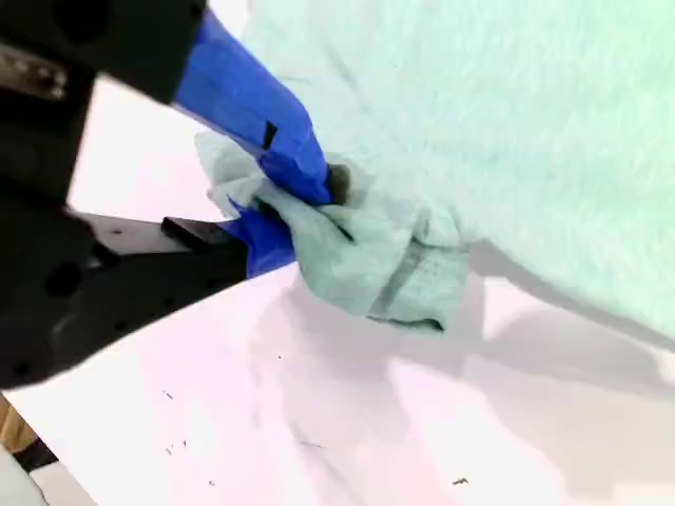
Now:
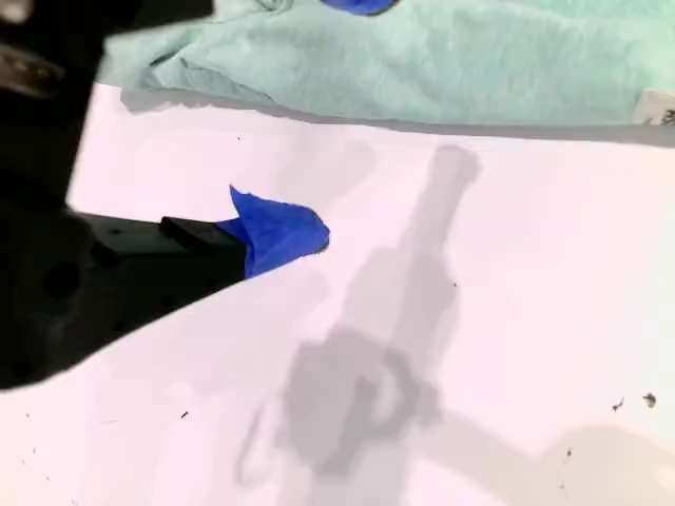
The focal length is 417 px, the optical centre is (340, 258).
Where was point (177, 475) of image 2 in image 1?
out of view
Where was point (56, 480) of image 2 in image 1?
[227, 484]
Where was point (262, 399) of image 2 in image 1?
out of view
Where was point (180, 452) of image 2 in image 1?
out of view
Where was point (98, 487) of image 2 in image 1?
out of view
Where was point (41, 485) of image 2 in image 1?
[203, 482]
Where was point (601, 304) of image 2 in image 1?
out of view
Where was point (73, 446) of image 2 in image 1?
[247, 452]
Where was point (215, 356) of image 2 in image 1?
[568, 404]
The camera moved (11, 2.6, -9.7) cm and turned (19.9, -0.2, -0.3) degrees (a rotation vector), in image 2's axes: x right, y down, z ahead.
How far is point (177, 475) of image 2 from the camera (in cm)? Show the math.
Match in image 1: out of view, so can't triangulate
Depth ~ 17.9 cm
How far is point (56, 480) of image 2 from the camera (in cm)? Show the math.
Match in image 1: (227, 484)
Lens distortion: small
With the camera's turn undone = (227, 484) rotated by (-19.9, 0.2, 0.3) degrees = (190, 726)
Disparity in y = 726 - 480 = 246 px
Pixels from centre = 726 - 258 = 468 px
Depth = (focal length * move down - pixels from centre * move ahead) / disparity = (417 * 2.6 - 468 * (-9.7)) / 246 = (1084.2 - (-4539.6)) / 246 = 5623.8 / 246 = 22.9 cm
